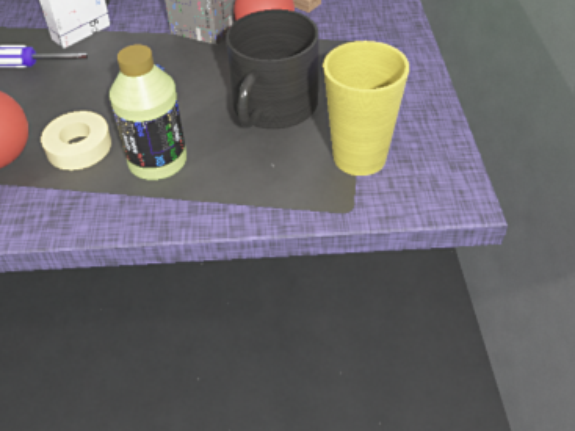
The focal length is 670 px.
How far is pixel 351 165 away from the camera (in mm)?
629

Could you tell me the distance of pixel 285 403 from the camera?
131.0cm

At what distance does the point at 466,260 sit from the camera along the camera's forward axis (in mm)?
1465

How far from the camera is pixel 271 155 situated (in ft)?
2.163

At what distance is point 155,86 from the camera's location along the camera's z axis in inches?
22.70

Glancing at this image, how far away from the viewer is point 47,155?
0.654 meters

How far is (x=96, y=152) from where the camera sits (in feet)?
2.138
